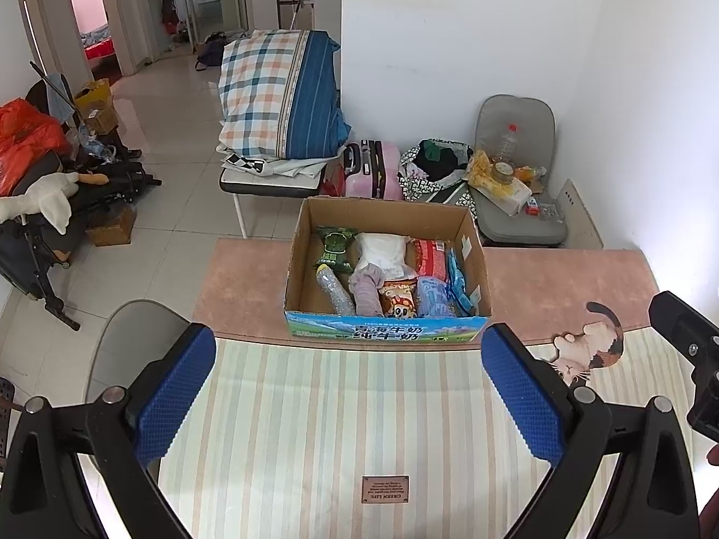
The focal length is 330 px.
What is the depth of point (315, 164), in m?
1.307
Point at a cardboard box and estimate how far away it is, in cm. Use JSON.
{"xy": [310, 315], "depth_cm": 48.9}
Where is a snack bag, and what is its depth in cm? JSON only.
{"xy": [337, 239], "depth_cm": 66.8}
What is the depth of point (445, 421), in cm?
47.7
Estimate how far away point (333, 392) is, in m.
0.514
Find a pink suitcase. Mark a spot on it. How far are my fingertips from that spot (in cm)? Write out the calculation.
Where the fingertips would meet: at (347, 314), depth ≈ 13.1 cm
Pink suitcase: at (372, 162), depth ≈ 128.1 cm
Forward = object depth - fingertip depth = 128.1 - 13.1 = 115.0 cm
Right of the fingertips ≈ 9.8 cm
Down from the fingertips ≈ -30.4 cm
Straight-line distance = sqrt(forward^2 + right^2 + down^2) = sqrt(115.0^2 + 9.8^2 + (-30.4)^2) = 119.4 cm
